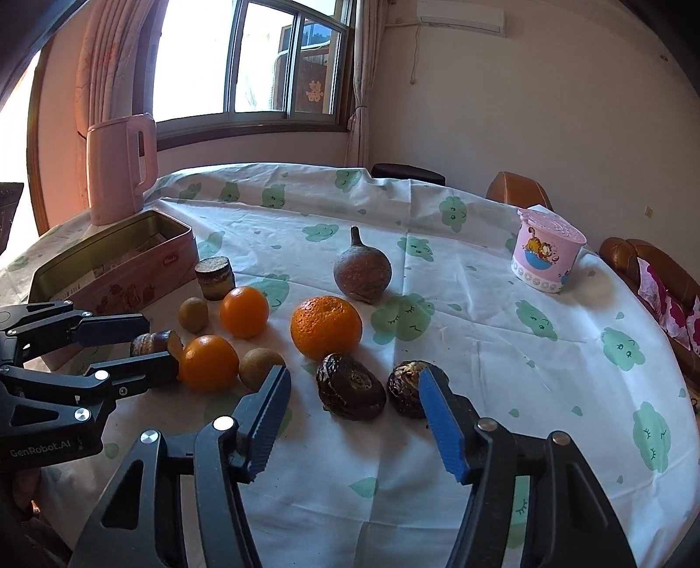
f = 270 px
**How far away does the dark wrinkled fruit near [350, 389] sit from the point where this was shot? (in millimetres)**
130

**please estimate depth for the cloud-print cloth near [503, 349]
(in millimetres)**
196

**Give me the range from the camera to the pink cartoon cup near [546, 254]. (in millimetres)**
260

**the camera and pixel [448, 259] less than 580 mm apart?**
Yes.

